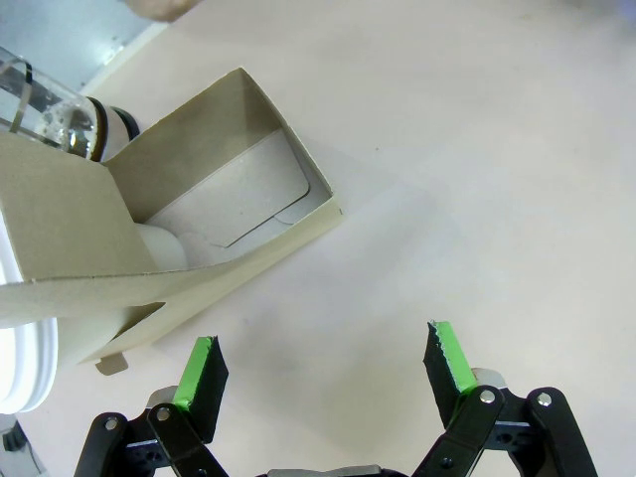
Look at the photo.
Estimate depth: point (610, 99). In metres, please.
about 0.225 metres
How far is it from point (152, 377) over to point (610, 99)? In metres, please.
about 0.457 metres
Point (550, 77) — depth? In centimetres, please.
about 23.4 centimetres
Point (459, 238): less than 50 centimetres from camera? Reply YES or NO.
YES
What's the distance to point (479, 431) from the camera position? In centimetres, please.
about 7.6 centimetres
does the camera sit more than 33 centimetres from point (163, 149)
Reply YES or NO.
NO
